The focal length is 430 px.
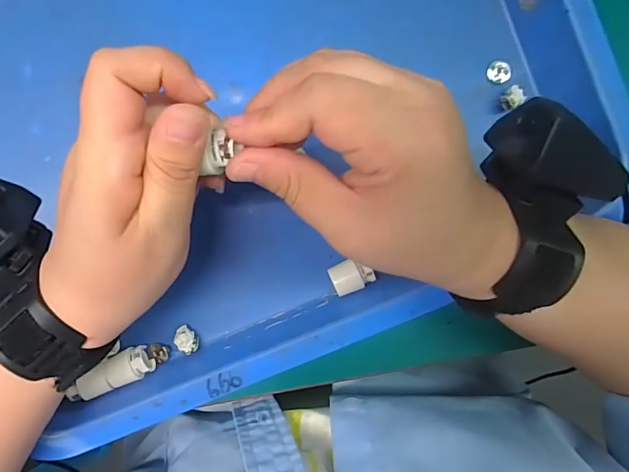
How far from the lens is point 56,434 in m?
0.244

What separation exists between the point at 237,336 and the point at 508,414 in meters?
0.170

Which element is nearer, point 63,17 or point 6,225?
point 6,225

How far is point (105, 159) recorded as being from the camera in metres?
0.148

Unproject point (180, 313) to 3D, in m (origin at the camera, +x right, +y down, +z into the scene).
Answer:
(-0.093, 0.054, 0.291)

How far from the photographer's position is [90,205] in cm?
15.1

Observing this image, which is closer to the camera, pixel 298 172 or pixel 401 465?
pixel 298 172

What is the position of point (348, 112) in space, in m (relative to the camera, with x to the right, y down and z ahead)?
(0.011, -0.041, 0.144)

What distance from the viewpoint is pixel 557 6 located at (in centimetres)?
27.7

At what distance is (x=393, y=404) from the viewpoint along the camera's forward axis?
0.265 meters

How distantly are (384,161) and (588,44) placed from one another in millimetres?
206

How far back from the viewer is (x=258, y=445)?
23.9 cm

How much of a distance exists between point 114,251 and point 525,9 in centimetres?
29.5

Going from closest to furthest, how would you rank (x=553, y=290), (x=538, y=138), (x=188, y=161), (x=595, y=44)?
(x=188, y=161) < (x=538, y=138) < (x=553, y=290) < (x=595, y=44)

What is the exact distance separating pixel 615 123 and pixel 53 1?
0.379 meters

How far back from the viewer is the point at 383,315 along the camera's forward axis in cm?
26.7

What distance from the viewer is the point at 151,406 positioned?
25.3 cm

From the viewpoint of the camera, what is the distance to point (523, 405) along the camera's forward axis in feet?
0.926

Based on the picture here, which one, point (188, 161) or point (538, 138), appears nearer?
point (188, 161)

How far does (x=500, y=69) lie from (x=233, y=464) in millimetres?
298

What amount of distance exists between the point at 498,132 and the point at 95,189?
0.169 meters

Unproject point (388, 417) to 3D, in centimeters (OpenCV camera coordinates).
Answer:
(4.1, 10.3, 25.0)

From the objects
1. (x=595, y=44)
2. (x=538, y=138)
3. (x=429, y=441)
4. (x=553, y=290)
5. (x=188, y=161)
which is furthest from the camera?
(x=595, y=44)
